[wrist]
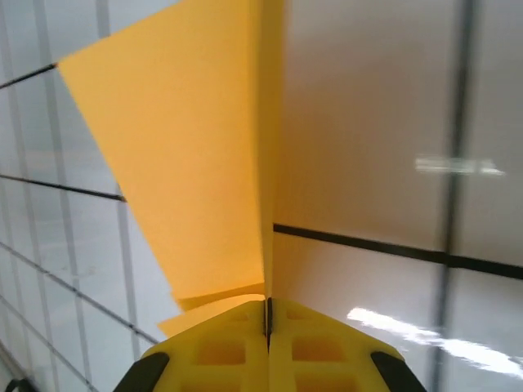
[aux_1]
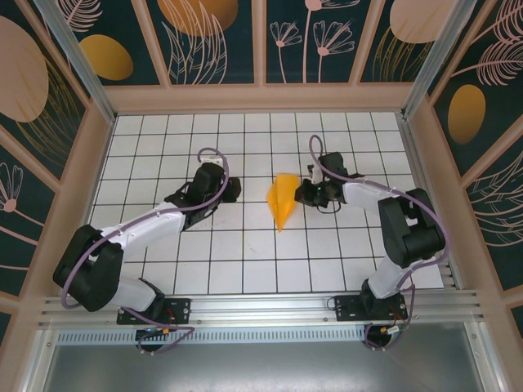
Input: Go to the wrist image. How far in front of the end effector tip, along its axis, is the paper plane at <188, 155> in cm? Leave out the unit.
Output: 2.8
